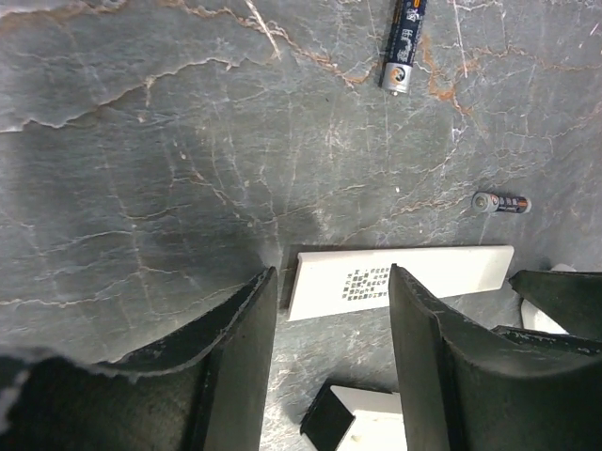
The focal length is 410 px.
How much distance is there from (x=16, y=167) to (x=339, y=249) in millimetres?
108

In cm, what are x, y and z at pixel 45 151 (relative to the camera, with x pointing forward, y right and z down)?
(10.6, -6.3, -1.8)

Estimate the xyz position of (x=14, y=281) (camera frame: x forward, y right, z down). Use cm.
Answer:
(11.2, -7.5, 1.5)

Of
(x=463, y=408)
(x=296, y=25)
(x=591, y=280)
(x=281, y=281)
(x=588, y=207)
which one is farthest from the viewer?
(x=588, y=207)

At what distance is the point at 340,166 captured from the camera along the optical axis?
15.2 cm

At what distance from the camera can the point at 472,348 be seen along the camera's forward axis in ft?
0.247

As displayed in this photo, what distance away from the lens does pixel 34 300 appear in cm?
11.6

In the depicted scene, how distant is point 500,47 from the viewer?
0.172 meters

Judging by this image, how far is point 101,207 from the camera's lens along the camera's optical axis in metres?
0.116

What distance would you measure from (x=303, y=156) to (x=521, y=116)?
12.9 cm

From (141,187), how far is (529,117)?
0.189m

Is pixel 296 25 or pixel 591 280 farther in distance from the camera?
pixel 591 280

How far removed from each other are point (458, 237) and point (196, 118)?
0.145 meters

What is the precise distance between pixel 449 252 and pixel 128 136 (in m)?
0.153

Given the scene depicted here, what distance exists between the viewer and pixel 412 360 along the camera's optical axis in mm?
102

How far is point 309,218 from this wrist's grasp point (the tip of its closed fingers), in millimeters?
24

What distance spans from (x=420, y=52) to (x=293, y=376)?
14.4 cm

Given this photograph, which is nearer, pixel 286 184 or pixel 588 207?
pixel 286 184

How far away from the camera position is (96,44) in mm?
103

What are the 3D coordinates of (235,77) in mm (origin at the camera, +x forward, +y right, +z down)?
(121, -19, -44)

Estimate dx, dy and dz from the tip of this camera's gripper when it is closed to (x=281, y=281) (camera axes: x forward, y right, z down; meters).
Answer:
(0.008, -0.019, 0.002)

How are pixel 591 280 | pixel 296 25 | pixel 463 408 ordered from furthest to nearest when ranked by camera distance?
pixel 591 280 > pixel 296 25 > pixel 463 408

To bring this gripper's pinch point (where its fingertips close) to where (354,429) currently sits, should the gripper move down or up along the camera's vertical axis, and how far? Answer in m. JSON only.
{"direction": "down", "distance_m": 0.070}

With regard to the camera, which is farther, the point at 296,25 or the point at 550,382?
the point at 296,25

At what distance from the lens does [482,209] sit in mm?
196

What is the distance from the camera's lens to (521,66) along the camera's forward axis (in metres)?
0.184

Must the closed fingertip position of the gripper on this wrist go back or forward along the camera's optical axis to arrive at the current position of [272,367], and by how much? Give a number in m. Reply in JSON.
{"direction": "forward", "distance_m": 0.021}
